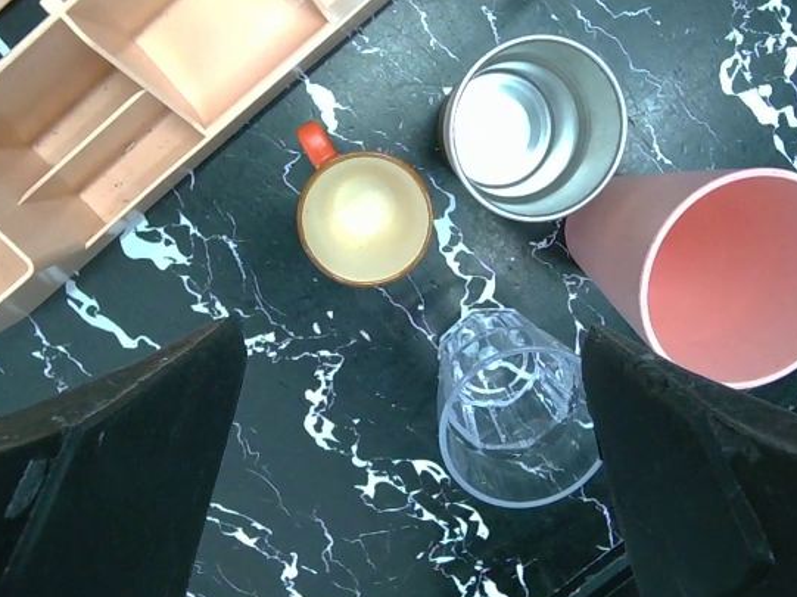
Moving the peach slotted organizer at (153, 58) horizontally to reach the orange-red cup at (363, 213): right or left? Right
The orange-red cup at (363, 213) is the target. Which way does the pink cup at (727, 266) have to move in the image to reach it, right or left? Left
Starting at the peach slotted organizer at (153, 58) in the picture, would you move down or up to reach the pink cup at (727, 266)? Down
If we drive the gripper forward 8 centimetres, do the fingertips go past the point where they'd be even with the orange-red cup at (363, 213)? No
In this photo, would you say the orange-red cup at (363, 213) is down or up from the peach slotted organizer at (153, 58)? Down
Picture the gripper moving 33 centimetres forward the way it points: would its fingertips end up past the peach slotted organizer at (153, 58)? Yes
